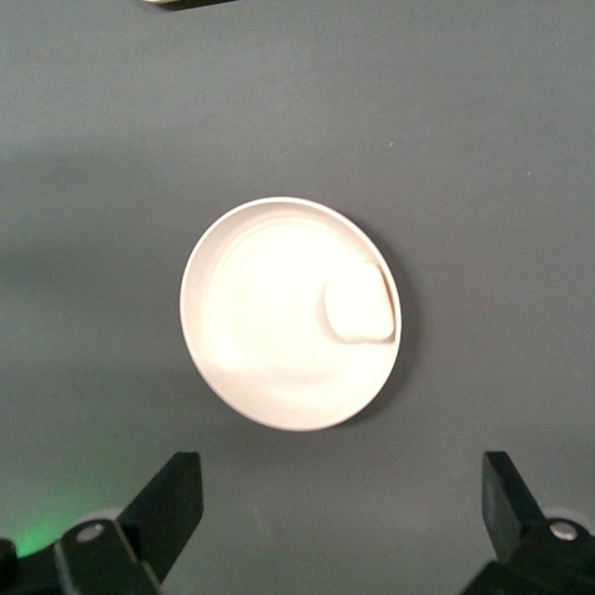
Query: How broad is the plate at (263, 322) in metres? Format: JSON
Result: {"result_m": 0.193}
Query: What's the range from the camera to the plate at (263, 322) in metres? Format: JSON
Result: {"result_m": 0.422}
